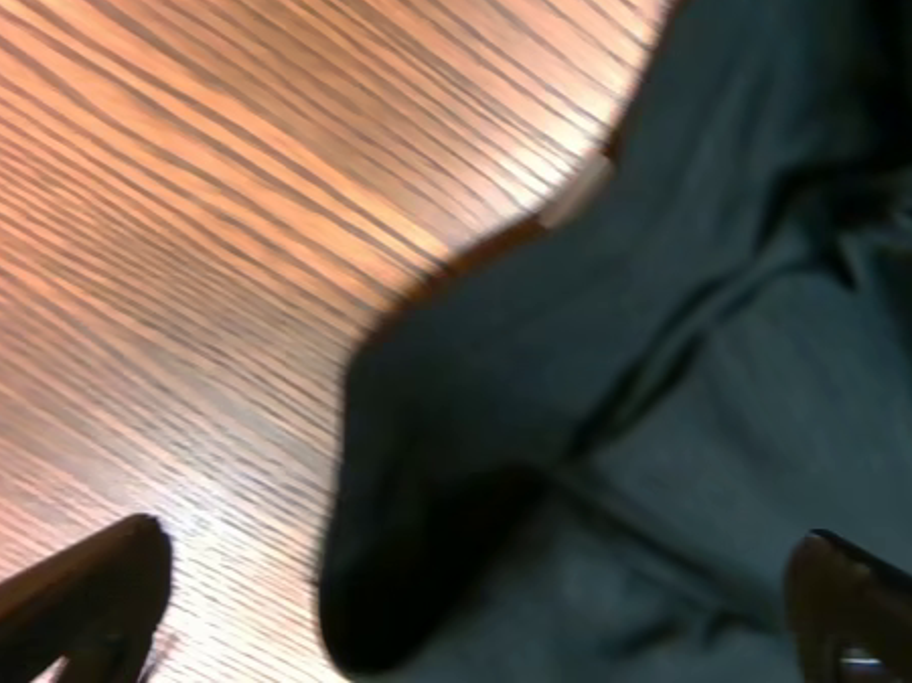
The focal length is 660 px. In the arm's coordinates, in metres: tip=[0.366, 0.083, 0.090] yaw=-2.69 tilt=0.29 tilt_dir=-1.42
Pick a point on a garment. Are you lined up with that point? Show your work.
Garment: pixel (801, 347)
Where the gripper would land: (451, 374)
Error right in the picture ≈ 0.105 m
Error up in the picture ≈ 0.007 m
Picture right, in the arm's axes = (cos(yaw), sin(yaw)) = (cos(-2.69), sin(-2.69)) = (-0.900, -0.436)
Picture up, in the arm's axes = (-sin(yaw), cos(yaw)) = (0.436, -0.900)
Move = error right × picture right + error up × picture up = 0.105 × (-0.900, -0.436) + 0.007 × (0.436, -0.900) = (-0.091, -0.052) m
New position = tip + move = (0.366, 0.083) + (-0.091, -0.052) = (0.275, 0.031) m
Length of the move = √((-0.091)² + (-0.052)²) = 0.105 m
Lined up (within 0.02 m)? 0.105 ≥ 0.02, so no
